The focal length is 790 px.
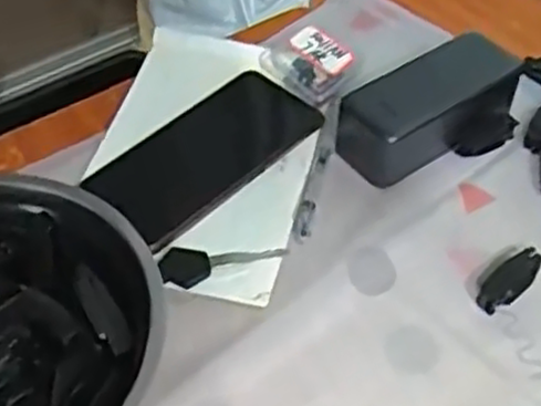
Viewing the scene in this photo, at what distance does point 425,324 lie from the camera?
46.5 cm

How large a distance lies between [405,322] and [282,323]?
7.3 centimetres

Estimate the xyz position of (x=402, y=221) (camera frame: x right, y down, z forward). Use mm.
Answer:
(85, 12, 511)

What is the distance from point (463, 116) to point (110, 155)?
24.0 centimetres

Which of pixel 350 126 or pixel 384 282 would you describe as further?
pixel 350 126

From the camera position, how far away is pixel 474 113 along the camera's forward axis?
0.536m

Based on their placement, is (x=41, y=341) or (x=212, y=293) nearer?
(x=41, y=341)

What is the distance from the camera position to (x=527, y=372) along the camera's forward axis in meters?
0.448

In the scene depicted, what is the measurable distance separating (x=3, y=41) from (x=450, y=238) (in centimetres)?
125.4

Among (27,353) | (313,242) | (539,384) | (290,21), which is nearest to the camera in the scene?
(27,353)

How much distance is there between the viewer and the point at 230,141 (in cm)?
68.6

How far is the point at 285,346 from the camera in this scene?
448 millimetres

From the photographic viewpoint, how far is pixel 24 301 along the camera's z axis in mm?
386

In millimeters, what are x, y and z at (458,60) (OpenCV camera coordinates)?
(129, -98, 537)

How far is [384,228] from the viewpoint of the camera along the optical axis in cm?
50.5

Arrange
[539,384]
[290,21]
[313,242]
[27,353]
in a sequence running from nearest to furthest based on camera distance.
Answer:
[27,353]
[539,384]
[313,242]
[290,21]

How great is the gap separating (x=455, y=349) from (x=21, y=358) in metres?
0.239

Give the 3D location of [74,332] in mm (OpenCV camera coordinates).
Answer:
(-100, 66, 400)

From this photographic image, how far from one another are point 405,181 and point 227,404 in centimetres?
19.6

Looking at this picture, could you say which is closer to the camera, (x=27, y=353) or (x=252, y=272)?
(x=27, y=353)

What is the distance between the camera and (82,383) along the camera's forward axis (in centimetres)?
39.9

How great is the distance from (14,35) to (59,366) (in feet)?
4.116

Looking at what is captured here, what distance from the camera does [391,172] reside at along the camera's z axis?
0.514m
